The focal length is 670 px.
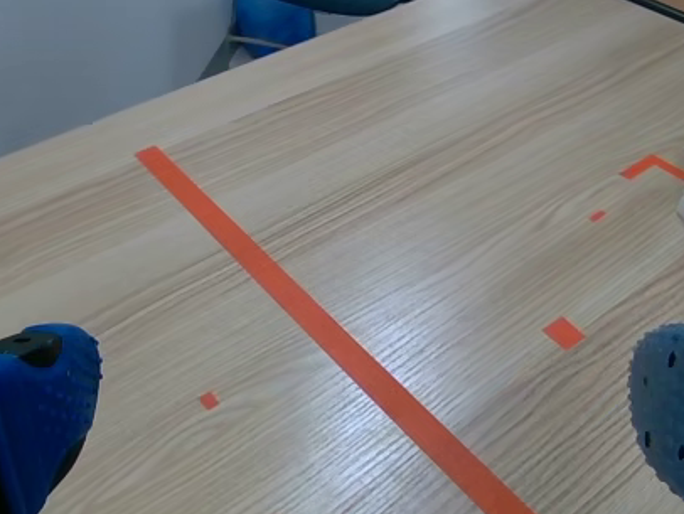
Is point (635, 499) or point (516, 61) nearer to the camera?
point (635, 499)

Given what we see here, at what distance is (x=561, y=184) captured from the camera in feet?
1.594

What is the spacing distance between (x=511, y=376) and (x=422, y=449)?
7.1cm

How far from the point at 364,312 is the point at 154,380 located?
0.130 metres

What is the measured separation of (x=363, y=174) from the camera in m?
0.485

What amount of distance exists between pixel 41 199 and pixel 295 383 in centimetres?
23.4

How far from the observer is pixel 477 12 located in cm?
64.4

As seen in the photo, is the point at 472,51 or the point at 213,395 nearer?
the point at 213,395

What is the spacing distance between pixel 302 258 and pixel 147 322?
0.106 m

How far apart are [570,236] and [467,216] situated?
0.226 ft

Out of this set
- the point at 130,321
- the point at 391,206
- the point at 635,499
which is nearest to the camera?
the point at 635,499

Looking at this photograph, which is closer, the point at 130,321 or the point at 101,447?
the point at 101,447

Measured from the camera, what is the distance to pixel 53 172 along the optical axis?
47.8 cm

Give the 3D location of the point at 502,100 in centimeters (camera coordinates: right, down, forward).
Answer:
(12.8, -12.4, 55.1)

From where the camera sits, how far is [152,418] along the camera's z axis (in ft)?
1.137

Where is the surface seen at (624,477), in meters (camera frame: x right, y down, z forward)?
(0.144, 0.113, 0.334)

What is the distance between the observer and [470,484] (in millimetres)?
328

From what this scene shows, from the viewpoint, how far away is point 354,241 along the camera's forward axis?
441 millimetres

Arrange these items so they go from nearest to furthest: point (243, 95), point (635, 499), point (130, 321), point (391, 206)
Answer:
point (635, 499) < point (130, 321) < point (391, 206) < point (243, 95)

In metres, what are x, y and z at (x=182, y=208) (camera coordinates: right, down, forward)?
(-0.110, -0.033, 0.457)

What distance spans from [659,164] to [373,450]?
321 millimetres

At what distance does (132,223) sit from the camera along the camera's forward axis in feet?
1.465

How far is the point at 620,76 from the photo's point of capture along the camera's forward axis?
58.2 cm
